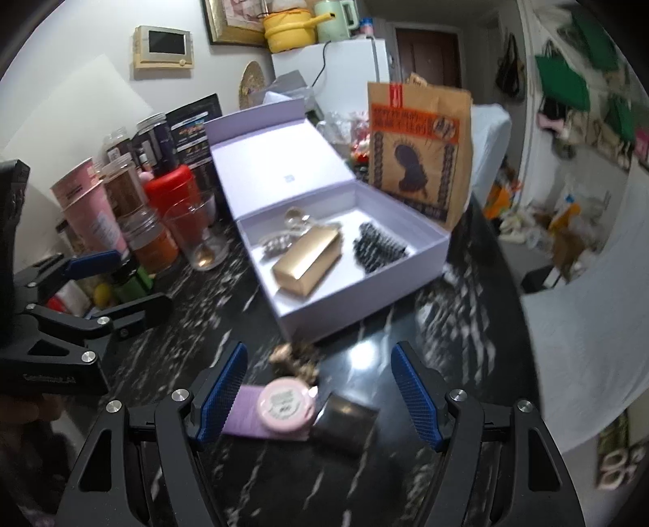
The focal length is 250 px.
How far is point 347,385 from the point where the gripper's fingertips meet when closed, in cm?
11.7

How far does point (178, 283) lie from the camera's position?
0.373 metres

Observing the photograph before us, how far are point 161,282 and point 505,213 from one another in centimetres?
209.8

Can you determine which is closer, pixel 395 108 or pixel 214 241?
pixel 395 108

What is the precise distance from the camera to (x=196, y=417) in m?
0.065

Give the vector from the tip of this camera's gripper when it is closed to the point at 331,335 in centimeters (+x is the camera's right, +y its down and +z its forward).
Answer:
(1.1, 2.7, 13.7)

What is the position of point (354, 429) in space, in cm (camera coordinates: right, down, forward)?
(2.6, 11.3, 15.9)

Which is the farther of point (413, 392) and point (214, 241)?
point (214, 241)

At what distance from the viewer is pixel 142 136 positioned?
30.5 centimetres

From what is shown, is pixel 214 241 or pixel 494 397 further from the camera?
pixel 214 241

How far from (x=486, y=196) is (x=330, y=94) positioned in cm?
77.4

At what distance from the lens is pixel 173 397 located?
0.069 m

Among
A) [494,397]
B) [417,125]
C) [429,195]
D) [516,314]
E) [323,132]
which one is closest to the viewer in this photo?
[494,397]

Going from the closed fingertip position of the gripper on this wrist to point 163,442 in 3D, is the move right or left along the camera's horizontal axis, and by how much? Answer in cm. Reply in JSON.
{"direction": "left", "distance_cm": 4.6}

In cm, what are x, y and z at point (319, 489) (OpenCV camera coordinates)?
(0.0, 17.5, 15.0)

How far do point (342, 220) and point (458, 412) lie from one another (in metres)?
0.388

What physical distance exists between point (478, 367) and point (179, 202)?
18.88 inches

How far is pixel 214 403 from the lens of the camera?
0.244 feet

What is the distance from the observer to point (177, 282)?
1.229 feet

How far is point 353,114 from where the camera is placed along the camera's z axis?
81.1 cm

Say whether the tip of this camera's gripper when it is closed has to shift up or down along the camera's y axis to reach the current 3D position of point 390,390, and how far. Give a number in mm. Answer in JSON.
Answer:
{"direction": "down", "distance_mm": 70}

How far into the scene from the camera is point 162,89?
0.449 m

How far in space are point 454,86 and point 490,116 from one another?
342.1cm

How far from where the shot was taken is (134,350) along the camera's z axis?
278mm

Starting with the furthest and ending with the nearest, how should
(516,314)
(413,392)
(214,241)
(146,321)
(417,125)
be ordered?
(214,241)
(417,125)
(516,314)
(146,321)
(413,392)

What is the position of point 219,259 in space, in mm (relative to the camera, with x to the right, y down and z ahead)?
(-163, -28, 383)

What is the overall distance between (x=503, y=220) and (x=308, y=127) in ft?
5.641
